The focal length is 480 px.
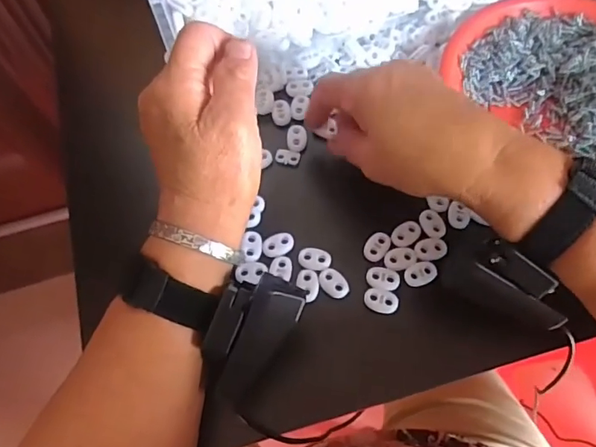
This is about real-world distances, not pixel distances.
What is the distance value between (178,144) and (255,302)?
9.1cm

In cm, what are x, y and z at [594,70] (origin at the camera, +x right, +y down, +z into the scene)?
(23.3, -11.9, 37.8)

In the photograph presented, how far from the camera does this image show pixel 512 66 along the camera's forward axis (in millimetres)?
386

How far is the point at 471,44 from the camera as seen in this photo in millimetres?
392

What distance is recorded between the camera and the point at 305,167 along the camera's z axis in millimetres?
374

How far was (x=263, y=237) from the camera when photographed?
0.345 m

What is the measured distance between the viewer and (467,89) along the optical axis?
383 mm

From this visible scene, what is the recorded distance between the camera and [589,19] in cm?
39.7

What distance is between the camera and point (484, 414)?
501 millimetres

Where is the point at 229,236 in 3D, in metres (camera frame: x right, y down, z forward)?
(-0.038, 0.007, 0.264)

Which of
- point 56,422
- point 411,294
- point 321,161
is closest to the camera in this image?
point 56,422

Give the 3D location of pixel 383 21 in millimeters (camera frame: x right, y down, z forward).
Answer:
(71, -168, 406)

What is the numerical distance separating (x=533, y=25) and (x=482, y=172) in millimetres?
217

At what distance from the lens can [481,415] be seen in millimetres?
500

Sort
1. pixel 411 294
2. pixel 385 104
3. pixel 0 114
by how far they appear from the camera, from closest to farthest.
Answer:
pixel 385 104 < pixel 411 294 < pixel 0 114

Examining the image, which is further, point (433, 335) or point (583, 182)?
point (433, 335)

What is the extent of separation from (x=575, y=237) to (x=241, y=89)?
0.190m

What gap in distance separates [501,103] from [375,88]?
0.518 ft

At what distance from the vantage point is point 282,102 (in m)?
0.391

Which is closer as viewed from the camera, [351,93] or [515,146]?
[515,146]

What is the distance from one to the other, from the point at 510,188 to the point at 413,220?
9.9 centimetres

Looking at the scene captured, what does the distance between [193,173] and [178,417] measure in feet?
0.426

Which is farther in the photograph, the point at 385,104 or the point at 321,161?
the point at 321,161
